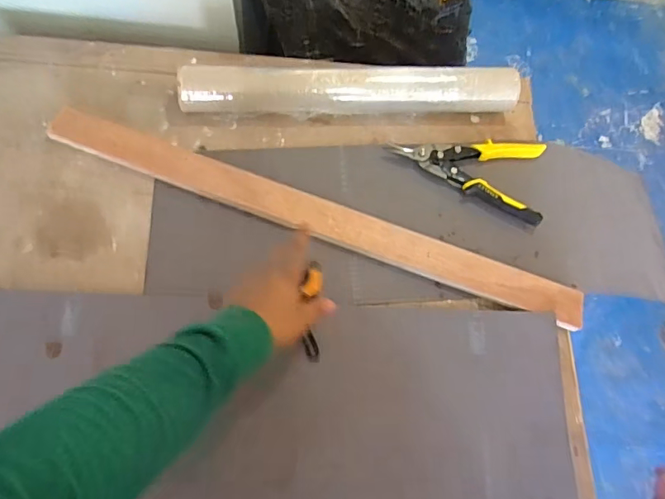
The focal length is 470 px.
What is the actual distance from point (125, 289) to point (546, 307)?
55.7 cm

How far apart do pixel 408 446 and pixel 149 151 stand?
543 millimetres

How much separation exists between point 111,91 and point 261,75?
25.2 centimetres

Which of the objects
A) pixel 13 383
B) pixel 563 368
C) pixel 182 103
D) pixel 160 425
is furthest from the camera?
pixel 182 103

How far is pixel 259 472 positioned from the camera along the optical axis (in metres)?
0.558

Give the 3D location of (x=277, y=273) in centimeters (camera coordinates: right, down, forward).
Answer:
(-6.1, 2.5, 52.2)

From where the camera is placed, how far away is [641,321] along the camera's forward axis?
4.900 ft

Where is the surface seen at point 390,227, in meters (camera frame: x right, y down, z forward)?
(0.081, -0.032, 0.661)

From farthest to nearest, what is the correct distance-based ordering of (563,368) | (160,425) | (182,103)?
(182,103) → (563,368) → (160,425)

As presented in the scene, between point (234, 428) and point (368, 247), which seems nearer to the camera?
point (234, 428)

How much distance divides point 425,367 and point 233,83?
0.495 m

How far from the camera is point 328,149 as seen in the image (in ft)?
2.377

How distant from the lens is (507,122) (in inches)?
30.04

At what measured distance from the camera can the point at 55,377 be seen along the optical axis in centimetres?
56.7

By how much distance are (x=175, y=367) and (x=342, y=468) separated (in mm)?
291

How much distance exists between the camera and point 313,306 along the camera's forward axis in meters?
0.533

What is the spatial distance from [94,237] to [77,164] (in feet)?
0.410

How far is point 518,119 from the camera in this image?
0.779 metres

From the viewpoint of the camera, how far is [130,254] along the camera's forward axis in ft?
2.090

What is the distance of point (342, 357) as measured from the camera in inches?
24.25

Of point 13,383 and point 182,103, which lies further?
point 182,103

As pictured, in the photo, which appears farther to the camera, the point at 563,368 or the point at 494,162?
the point at 494,162

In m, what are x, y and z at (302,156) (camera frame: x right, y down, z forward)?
(-0.046, -0.145, 0.719)
